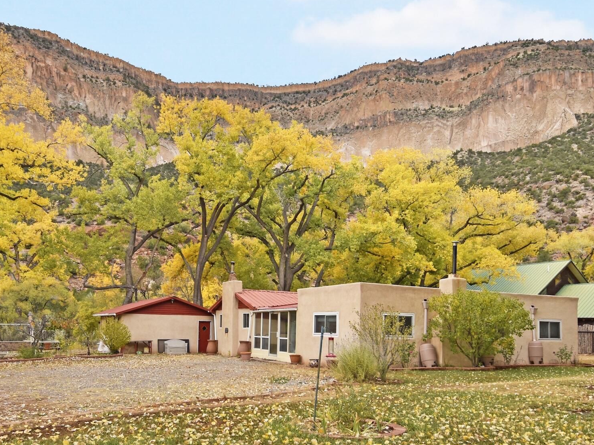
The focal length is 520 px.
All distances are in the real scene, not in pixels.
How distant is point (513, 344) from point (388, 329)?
585 centimetres

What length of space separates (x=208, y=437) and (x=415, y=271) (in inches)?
1080

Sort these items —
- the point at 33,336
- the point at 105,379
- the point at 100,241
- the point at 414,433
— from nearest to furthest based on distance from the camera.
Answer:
the point at 414,433 → the point at 105,379 → the point at 33,336 → the point at 100,241

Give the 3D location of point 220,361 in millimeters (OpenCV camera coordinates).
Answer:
(-3669, 6599, 23662)

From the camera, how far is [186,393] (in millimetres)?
12414

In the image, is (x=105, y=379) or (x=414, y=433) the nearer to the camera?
(x=414, y=433)

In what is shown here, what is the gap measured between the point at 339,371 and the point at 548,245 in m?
37.8

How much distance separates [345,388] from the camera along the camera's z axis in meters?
12.9

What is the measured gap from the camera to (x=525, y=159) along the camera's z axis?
63.4 metres

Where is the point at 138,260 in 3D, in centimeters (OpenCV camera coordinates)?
(-1587, 386, 5043)

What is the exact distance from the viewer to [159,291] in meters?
49.4

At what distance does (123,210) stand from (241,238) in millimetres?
9731

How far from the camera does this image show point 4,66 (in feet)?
80.5

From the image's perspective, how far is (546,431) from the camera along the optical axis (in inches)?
340

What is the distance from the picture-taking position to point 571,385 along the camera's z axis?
15.2 metres

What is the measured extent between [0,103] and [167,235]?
15.7 m

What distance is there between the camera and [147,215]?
103ft

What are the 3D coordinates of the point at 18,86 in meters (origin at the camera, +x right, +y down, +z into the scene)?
(-13.47, -6.47, 24.96)

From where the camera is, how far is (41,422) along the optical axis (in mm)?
8422

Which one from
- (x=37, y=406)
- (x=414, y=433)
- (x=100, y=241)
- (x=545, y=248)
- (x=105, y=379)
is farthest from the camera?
(x=545, y=248)

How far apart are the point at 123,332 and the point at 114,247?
9.43 meters

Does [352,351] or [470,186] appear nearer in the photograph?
[352,351]

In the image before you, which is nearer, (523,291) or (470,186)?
(523,291)
